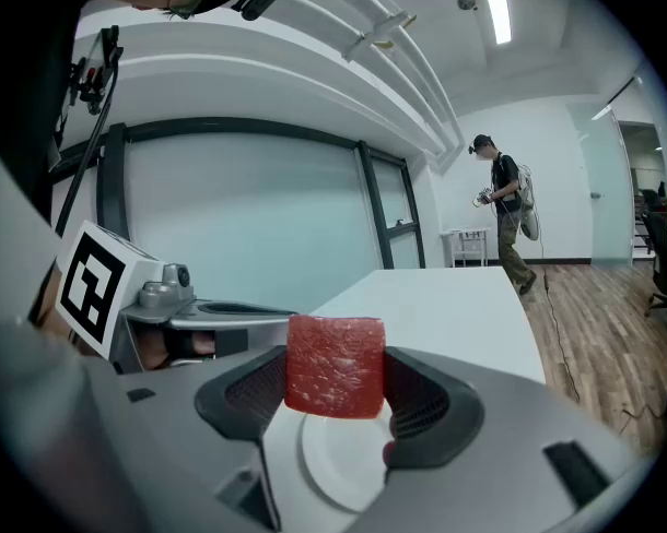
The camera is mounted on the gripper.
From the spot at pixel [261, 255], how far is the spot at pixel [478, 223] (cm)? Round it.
311

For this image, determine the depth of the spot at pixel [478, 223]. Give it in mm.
2152

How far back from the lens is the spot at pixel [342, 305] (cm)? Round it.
57

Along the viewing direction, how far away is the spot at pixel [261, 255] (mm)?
848

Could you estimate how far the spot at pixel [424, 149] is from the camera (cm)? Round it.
175

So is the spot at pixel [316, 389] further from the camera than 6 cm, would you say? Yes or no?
Yes.

